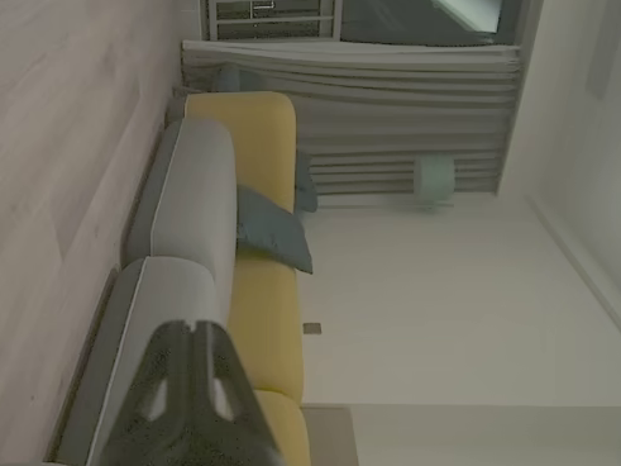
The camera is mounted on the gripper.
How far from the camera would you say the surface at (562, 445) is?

3.20 m

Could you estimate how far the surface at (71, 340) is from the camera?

1.56 m

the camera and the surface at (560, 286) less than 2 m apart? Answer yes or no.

no

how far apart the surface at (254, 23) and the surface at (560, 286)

2.61 m

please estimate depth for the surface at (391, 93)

4.38 m

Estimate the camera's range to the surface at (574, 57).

4.51 m

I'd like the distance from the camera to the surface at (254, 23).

4.33 m

